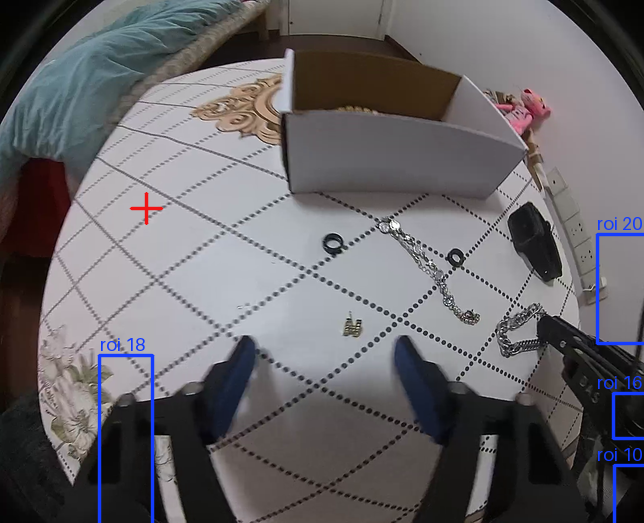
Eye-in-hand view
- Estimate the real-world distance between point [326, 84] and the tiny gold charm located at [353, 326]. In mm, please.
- 217 millimetres
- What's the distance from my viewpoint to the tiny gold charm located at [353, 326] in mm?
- 143 millimetres
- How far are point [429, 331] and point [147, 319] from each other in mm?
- 186 millimetres
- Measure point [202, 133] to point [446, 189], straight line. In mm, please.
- 238 millimetres
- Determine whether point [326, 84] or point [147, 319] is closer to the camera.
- point [147, 319]
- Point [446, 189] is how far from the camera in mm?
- 179 millimetres
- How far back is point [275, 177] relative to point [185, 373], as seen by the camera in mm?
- 54 millimetres
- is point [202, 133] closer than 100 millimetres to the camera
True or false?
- false
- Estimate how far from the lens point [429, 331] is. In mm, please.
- 144 millimetres
